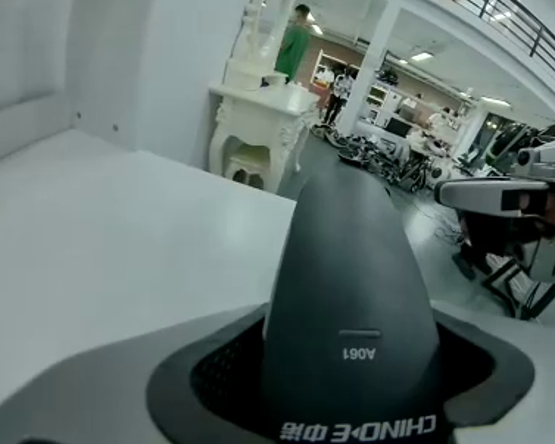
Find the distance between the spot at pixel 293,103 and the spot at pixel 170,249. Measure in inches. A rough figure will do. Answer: 40 inches
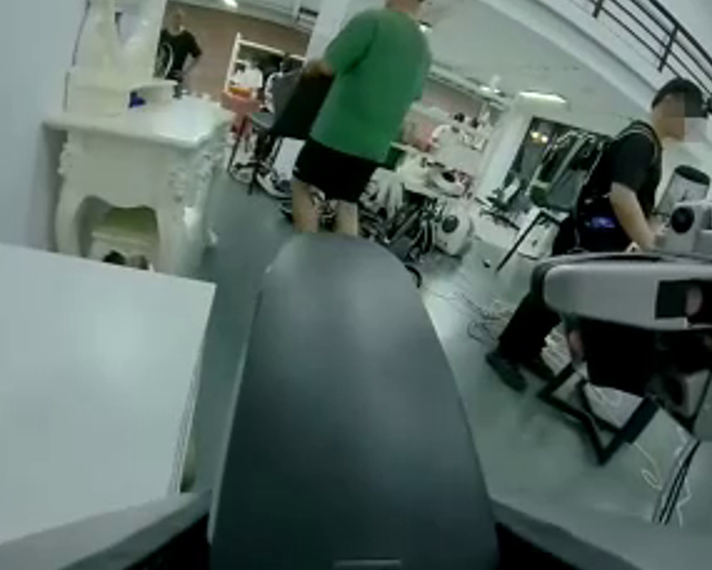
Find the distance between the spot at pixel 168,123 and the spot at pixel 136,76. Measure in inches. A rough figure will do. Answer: 17 inches
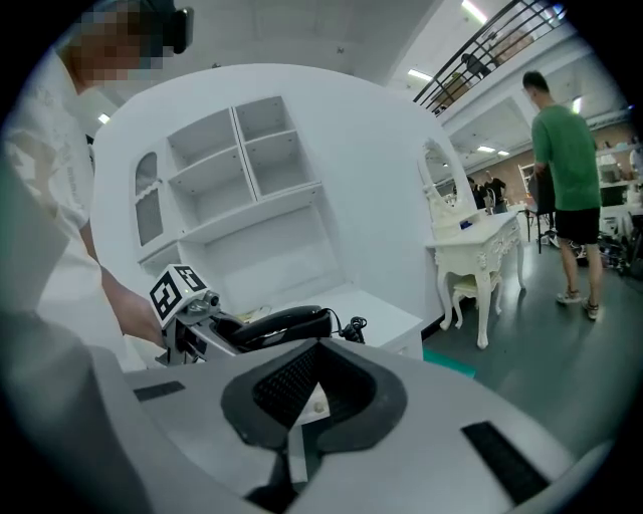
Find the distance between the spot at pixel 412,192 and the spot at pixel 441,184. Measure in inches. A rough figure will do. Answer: 16 inches
